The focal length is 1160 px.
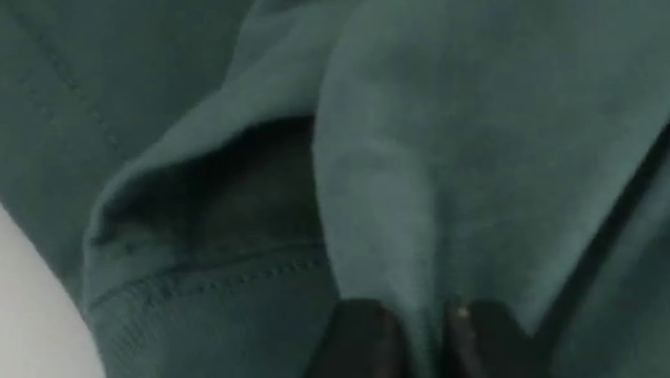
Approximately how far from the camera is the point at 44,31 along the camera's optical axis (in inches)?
7.61

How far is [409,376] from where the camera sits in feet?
0.351

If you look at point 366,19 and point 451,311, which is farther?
point 366,19

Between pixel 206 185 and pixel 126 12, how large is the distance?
1.48 inches

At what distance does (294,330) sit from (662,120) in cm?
6.4

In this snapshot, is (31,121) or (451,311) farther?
(31,121)

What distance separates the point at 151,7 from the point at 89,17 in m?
0.010

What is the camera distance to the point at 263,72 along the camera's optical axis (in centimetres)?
17.4

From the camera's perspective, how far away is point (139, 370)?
0.168m

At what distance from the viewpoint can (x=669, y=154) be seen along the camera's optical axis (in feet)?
0.590

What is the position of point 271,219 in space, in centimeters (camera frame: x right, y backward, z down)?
(-0.9, -17.4, 0.5)

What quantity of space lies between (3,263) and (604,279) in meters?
0.102

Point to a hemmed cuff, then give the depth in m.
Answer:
[200,263], 0.173 m

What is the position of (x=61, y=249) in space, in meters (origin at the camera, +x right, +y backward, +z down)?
(-0.045, -0.197, 0.010)

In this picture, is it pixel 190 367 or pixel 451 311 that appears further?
pixel 190 367

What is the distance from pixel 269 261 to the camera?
0.568 feet

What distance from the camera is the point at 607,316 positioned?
0.178 metres

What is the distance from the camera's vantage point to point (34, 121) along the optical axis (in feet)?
0.632
